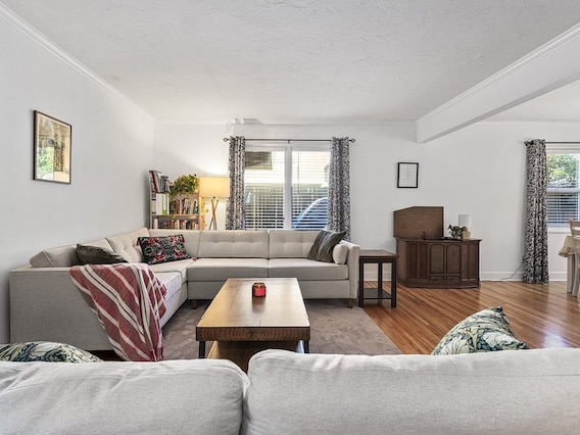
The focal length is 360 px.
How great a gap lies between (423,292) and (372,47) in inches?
131

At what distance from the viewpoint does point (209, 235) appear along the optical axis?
16.0 ft

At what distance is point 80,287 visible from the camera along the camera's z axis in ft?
8.25

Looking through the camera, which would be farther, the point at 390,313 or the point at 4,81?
the point at 390,313

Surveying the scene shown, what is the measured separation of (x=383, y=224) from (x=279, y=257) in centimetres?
196

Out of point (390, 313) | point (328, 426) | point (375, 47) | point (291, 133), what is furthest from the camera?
point (291, 133)

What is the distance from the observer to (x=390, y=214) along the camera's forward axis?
19.1ft

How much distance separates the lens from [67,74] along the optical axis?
3244 millimetres

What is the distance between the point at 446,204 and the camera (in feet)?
19.3

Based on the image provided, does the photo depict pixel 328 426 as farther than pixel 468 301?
No

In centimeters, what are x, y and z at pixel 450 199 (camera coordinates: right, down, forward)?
(260, -29, 587)

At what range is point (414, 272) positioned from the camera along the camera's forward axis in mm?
5286

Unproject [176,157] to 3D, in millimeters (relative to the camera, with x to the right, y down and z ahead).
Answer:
(-1815, -951, 5612)

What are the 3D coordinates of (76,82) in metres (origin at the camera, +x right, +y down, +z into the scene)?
(-2.08, -1.31, 3.39)

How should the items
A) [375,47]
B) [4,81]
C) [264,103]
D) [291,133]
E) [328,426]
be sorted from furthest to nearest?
[291,133] → [264,103] → [375,47] → [4,81] → [328,426]

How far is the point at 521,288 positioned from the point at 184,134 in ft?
18.3

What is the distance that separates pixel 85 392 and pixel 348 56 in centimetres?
329

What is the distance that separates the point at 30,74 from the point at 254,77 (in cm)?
198

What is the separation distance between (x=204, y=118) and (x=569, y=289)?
18.9 feet

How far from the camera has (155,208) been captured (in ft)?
16.7

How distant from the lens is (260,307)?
253 cm

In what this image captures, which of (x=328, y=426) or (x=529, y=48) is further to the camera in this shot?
(x=529, y=48)

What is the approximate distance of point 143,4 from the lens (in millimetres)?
2382
